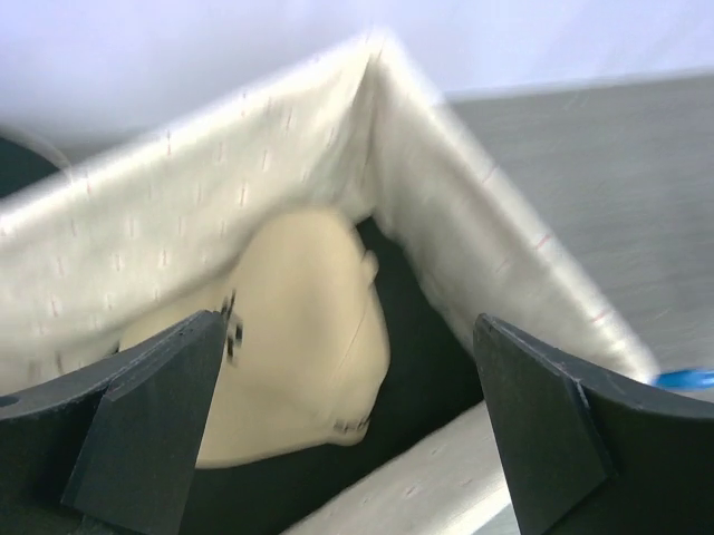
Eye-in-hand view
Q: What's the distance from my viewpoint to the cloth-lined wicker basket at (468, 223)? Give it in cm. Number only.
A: 27.4
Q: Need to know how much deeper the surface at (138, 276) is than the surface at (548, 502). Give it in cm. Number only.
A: 20.4
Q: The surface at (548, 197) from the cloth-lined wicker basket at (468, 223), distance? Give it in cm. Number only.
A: 23.2
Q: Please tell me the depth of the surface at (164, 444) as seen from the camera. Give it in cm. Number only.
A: 10.5
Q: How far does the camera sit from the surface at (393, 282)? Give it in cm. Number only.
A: 39.0
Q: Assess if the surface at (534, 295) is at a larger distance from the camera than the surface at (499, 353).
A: yes
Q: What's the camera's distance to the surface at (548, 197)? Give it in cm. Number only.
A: 45.9
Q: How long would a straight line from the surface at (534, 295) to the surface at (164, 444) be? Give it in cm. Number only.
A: 21.2
